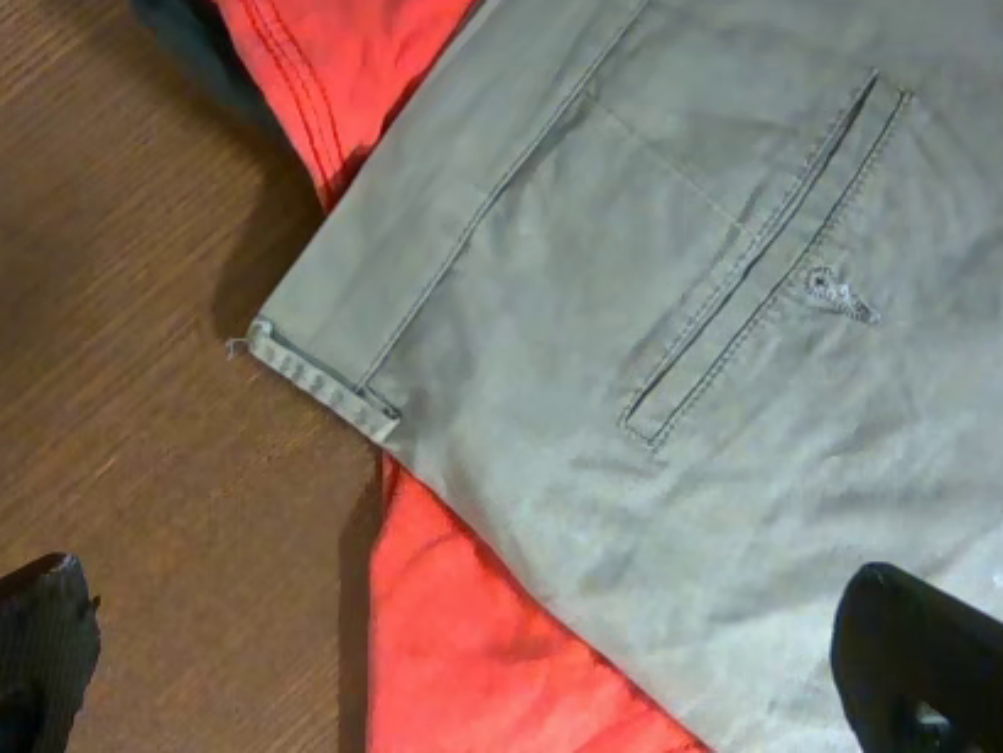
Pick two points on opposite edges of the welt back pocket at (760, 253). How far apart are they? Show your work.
Physical size ≈ 13.5 cm
Endpoints: (631, 435), (883, 82)
Size in the image = sqrt((883 - 631)^2 + (435 - 82)^2) = 434 px
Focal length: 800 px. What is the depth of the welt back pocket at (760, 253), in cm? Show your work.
Depth = focal length * physical size / size in the image = 800 * 13.5 / 434 = 24.9 cm
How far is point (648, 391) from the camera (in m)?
0.23
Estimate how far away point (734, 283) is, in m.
0.24
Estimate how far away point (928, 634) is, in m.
0.08
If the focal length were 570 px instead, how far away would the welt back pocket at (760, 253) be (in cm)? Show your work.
Depth = focal length * physical size / size in the image = 570 * 13.5 / 434 = 17.7 cm
